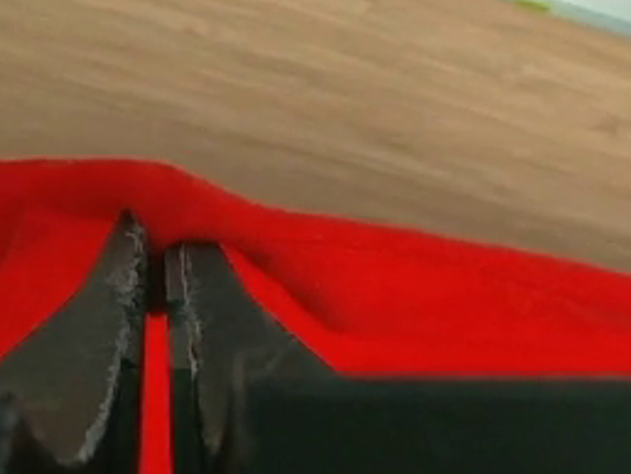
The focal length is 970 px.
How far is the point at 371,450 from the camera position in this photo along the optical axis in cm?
3.5

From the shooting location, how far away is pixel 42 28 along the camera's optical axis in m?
0.256

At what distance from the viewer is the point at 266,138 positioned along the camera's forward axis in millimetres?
274

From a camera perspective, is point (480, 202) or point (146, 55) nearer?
point (146, 55)

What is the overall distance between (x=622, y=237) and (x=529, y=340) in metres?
0.064

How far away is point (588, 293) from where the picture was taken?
0.923 ft

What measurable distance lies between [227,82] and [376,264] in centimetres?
6.7

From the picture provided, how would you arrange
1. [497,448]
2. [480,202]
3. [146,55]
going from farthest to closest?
[480,202]
[146,55]
[497,448]

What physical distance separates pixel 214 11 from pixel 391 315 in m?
0.099

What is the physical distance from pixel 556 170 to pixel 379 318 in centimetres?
8.8

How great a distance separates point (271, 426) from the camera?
0.040m

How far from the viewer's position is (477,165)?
0.967 feet

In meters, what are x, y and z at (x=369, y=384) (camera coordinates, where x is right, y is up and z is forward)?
(0.002, -0.005, 0.036)

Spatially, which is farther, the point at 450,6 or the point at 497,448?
the point at 450,6

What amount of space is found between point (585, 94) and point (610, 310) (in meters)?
0.070

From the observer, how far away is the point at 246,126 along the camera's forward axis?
0.893 feet

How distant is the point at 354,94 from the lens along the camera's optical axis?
284mm

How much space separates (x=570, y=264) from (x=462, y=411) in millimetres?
257

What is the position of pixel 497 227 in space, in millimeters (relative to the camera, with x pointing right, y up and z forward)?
(52, 4, 294)

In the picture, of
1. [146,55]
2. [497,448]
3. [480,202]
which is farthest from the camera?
[480,202]

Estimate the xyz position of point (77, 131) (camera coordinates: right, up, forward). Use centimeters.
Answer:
(-6.5, 2.9, 25.6)

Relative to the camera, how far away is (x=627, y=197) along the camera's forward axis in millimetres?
310
